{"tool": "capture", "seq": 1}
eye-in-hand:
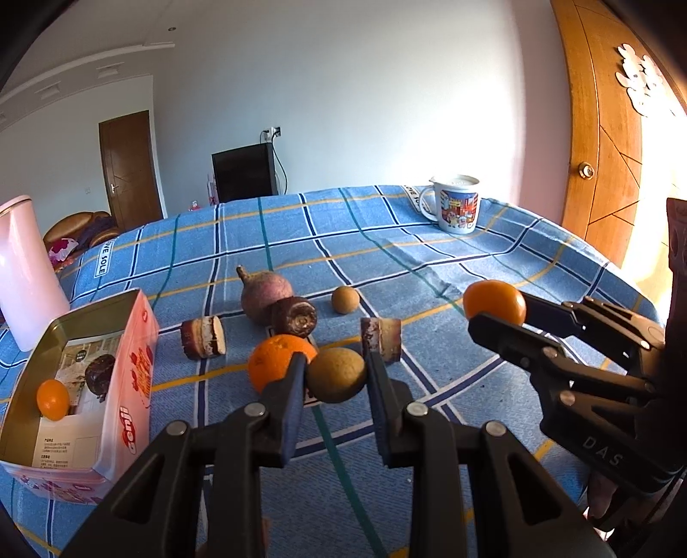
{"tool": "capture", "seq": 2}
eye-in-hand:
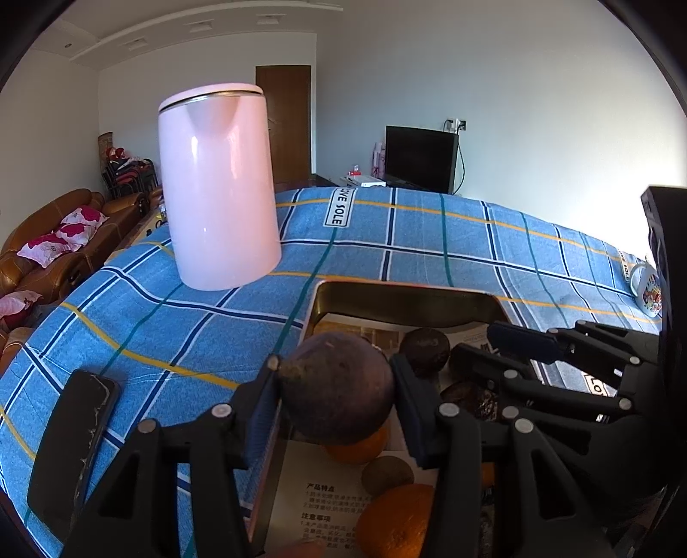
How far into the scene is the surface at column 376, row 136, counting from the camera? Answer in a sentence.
The surface at column 376, row 136 sits about 224.3 centimeters away.
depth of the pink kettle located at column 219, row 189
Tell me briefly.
Roughly 21.9 centimeters from the viewpoint.
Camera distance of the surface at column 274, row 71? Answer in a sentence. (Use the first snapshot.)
The depth is 126.2 centimeters.
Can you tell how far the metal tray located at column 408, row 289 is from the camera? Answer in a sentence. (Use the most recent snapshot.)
It's roughly 20.0 centimeters from the lens.
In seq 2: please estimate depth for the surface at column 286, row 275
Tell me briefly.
Approximately 29.5 centimeters.
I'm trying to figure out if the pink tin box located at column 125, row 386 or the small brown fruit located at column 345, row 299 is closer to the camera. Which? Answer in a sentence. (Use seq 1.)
It's the pink tin box.
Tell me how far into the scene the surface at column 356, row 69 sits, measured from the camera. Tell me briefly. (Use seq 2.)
Around 214.4 centimeters.
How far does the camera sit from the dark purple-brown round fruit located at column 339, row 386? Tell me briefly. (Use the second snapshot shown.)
Close to 8.5 centimeters.
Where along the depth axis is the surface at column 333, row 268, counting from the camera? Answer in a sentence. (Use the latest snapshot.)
It's 30.4 centimeters away.
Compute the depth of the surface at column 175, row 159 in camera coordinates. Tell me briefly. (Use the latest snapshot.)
19.1 centimeters from the camera.
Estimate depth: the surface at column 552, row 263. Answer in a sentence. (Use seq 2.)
The surface at column 552, row 263 sits about 31.2 centimeters away.
